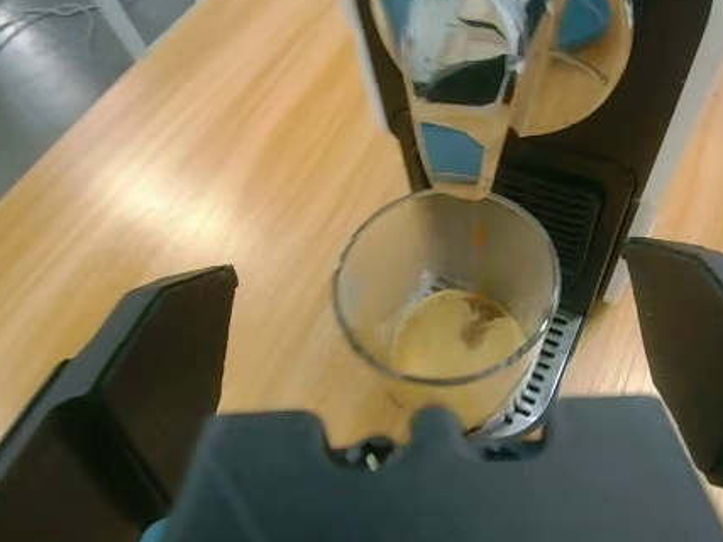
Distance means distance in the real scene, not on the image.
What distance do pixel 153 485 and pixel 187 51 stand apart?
430 millimetres

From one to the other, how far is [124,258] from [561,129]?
11.35 inches

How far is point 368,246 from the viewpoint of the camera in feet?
0.584

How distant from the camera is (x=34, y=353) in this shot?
31.8 centimetres

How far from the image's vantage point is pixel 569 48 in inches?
4.45

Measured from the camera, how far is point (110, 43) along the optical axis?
190.2 centimetres

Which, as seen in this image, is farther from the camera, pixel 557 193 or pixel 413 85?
pixel 557 193

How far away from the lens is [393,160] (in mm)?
335

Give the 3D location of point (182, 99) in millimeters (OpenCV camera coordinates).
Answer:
(-135, -130, 413)

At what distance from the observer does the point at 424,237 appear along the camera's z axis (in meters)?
0.192

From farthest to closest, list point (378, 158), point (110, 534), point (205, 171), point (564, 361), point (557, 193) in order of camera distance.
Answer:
point (205, 171), point (378, 158), point (564, 361), point (557, 193), point (110, 534)

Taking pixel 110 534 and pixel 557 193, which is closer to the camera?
pixel 110 534

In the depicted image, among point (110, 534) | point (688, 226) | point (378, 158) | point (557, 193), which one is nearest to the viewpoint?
point (110, 534)

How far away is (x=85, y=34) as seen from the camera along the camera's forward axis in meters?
1.965

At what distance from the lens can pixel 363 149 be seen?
0.346 metres

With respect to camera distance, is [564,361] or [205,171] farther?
[205,171]

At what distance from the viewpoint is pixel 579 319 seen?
8.83 inches

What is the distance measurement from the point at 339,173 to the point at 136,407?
26.9 cm

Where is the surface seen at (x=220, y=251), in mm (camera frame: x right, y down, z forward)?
(-86, -12, 327)

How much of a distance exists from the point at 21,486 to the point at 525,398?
7.38 inches

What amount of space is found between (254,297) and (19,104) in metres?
1.943

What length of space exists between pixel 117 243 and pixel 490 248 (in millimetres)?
262

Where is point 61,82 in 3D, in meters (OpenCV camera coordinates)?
(-0.988, -0.623, 1.847)
